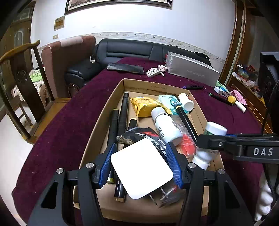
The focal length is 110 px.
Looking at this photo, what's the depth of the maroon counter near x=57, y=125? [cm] 16.7 cm
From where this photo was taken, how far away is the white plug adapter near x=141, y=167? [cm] 8.3 cm
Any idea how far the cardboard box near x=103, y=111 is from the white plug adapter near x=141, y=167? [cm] 12.3 cm
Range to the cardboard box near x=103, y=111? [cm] 17.4 cm
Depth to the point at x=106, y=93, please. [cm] 27.1 cm
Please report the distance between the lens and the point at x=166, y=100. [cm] 25.6 cm
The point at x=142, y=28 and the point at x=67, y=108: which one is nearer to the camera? the point at x=67, y=108
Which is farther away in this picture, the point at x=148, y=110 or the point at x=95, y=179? the point at x=148, y=110
